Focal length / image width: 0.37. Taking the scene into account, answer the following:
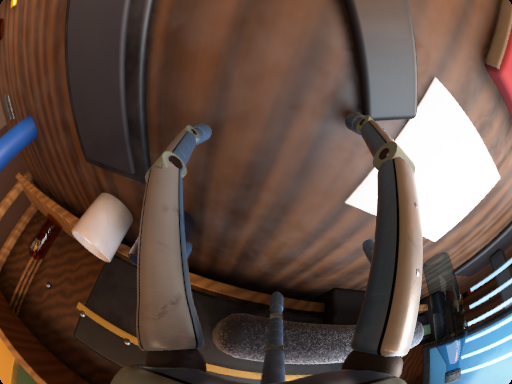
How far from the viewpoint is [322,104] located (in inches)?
5.25

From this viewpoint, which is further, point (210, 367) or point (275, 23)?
point (210, 367)

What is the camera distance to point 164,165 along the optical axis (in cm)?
6.8

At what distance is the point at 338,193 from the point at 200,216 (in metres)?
0.182

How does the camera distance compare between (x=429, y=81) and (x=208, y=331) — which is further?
(x=208, y=331)

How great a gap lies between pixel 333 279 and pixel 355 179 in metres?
0.258

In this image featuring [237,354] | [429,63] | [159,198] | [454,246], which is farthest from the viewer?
[454,246]

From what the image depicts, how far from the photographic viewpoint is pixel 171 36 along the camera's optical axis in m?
0.108

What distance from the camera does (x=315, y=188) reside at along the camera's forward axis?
192 mm

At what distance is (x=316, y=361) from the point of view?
0.189m

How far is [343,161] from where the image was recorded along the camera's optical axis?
0.164 metres

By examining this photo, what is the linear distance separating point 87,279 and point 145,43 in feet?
2.019

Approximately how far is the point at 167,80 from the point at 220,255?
0.291 m

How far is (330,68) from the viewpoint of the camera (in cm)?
11.3

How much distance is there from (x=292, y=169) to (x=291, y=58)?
0.333 feet

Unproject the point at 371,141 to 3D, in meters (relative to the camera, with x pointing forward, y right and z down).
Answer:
(0.077, 0.055, -0.024)

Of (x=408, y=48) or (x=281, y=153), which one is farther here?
(x=281, y=153)

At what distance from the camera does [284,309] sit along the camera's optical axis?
1.166 ft

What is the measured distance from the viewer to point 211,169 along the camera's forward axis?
0.198m

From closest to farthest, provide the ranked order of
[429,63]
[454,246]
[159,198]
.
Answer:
1. [159,198]
2. [429,63]
3. [454,246]

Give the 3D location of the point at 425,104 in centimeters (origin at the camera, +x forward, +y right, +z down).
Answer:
(10.4, 14.3, -7.4)

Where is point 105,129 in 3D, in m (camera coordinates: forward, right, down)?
(0.160, -0.168, -0.070)

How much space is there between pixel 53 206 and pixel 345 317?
779 mm
